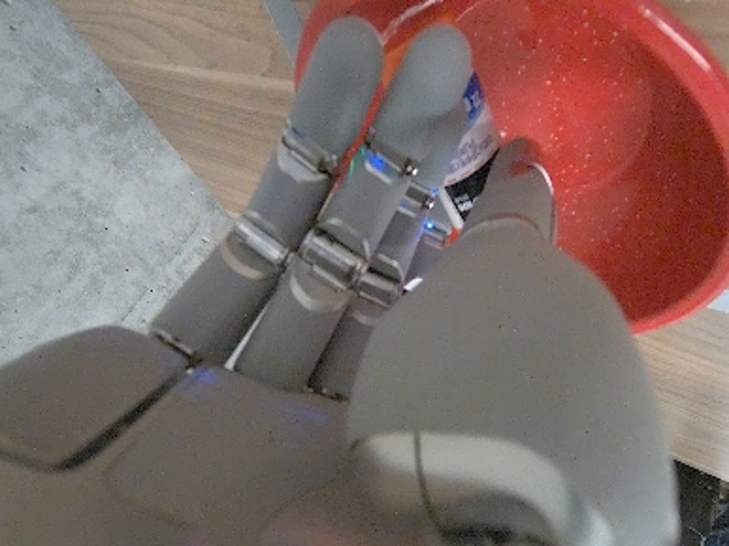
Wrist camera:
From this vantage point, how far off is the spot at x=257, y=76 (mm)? Seen from the camera, the spot at x=257, y=76 lies at a depth of 264 mm.
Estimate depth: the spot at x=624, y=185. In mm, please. The spot at x=624, y=185 is at a depth of 167 mm.
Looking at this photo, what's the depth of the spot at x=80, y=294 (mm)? In this image, the depth of the spot at x=80, y=294 is roughly 399 mm.
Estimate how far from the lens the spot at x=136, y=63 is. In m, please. The distance between the lens and the spot at x=136, y=63 is 0.335 m.
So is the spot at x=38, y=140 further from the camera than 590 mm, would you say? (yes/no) no
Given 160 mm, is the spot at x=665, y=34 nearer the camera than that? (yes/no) yes
